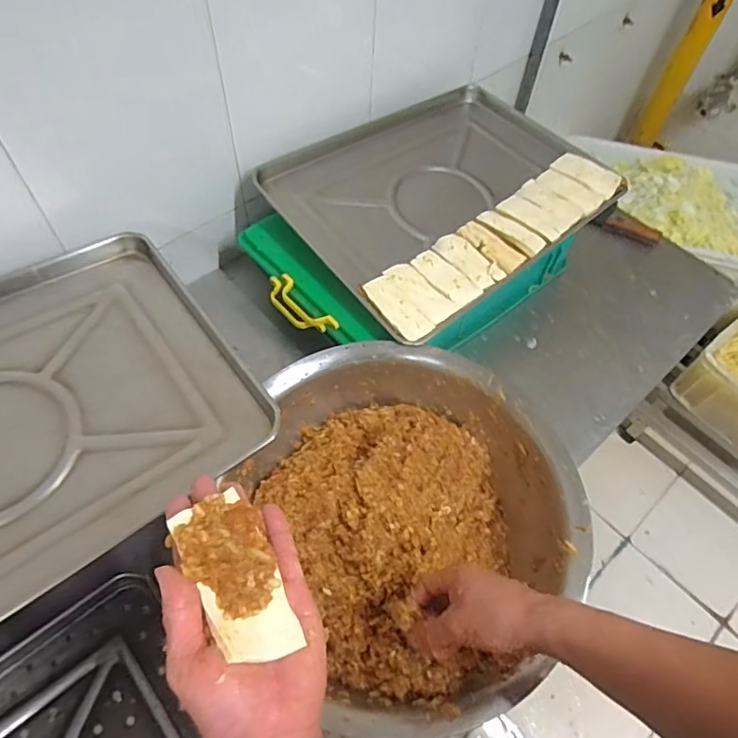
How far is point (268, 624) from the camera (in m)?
0.381
